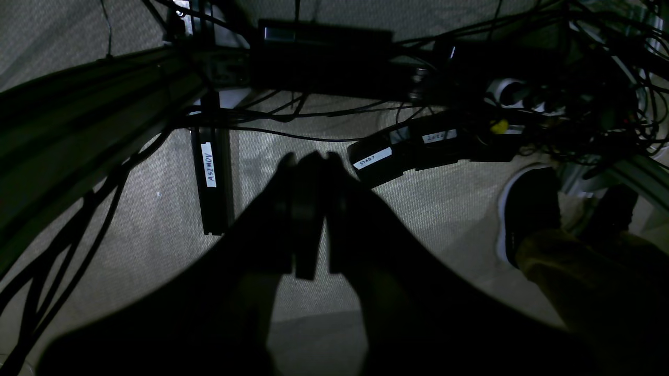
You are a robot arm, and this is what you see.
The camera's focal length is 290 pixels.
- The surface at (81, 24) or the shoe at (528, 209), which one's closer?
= surface at (81, 24)
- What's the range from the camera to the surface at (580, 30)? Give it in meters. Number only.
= 0.427
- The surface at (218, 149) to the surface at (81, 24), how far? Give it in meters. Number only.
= 0.278
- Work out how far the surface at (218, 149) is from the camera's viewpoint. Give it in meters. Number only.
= 0.521
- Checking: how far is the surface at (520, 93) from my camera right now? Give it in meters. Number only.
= 0.404
